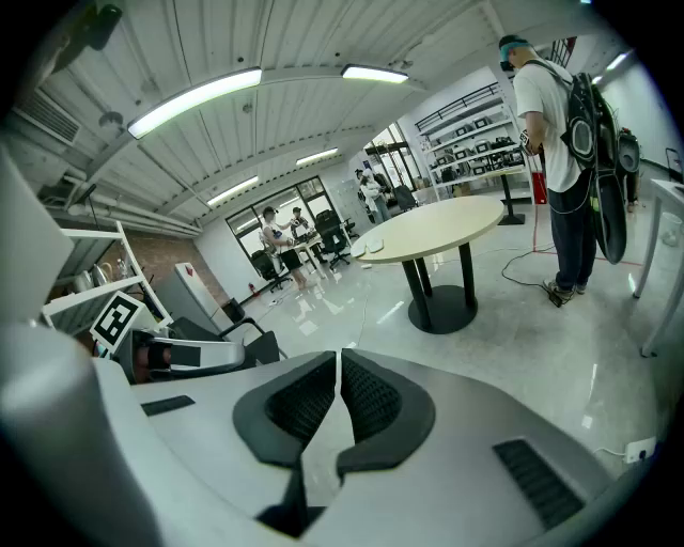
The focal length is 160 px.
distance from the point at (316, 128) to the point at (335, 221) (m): 2.3
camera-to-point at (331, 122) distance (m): 2.9
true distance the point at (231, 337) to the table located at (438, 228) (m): 2.8
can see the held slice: no
